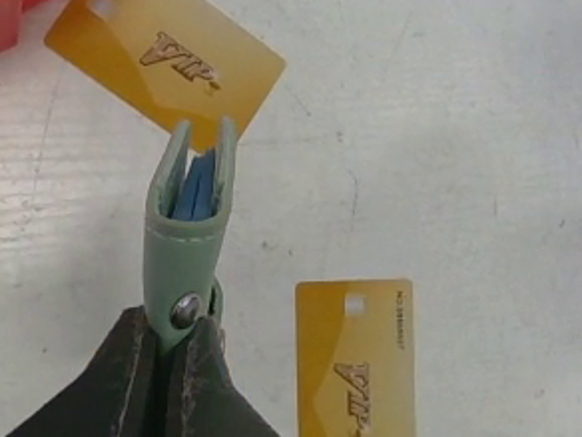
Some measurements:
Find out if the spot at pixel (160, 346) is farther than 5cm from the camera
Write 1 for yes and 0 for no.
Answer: 1
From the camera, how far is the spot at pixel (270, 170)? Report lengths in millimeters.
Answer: 324mm
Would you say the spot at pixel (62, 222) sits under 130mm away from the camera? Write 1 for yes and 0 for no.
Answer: 0
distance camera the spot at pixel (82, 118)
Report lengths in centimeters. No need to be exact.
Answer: 30cm
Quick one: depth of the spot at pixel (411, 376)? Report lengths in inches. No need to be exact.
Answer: 13in
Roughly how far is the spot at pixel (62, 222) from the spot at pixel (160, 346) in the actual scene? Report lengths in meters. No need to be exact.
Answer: 0.18m
